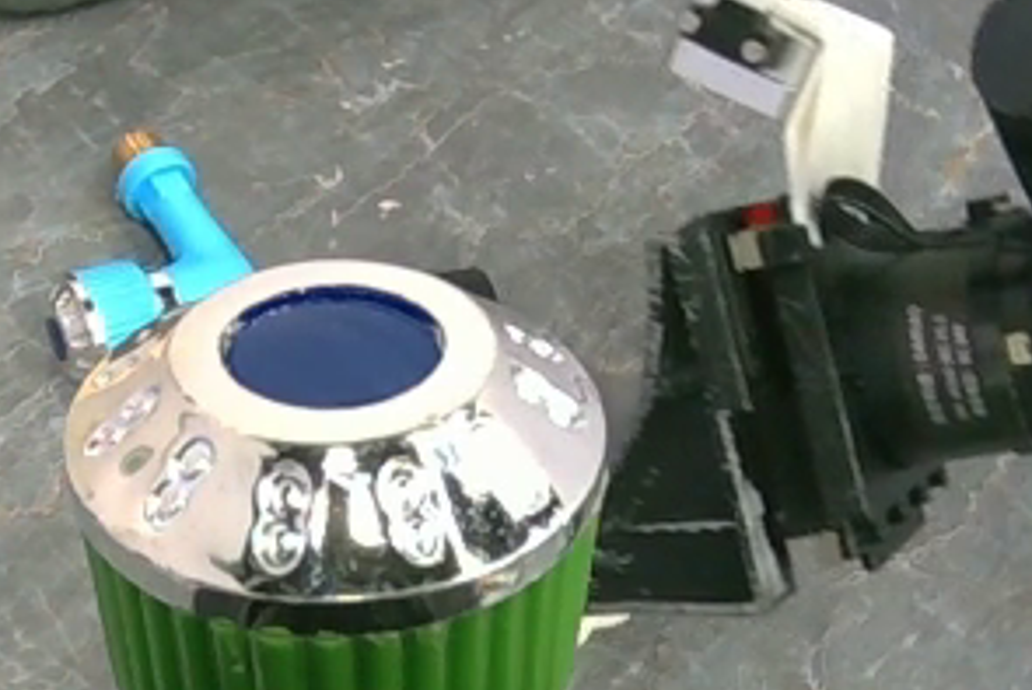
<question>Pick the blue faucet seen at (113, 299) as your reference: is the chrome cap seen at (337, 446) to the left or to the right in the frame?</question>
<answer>right</answer>
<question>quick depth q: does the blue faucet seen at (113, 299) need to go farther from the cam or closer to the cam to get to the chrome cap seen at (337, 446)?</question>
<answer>closer</answer>
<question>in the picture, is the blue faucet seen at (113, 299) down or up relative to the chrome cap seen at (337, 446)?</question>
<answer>up</answer>
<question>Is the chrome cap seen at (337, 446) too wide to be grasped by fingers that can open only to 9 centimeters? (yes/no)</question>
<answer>no</answer>
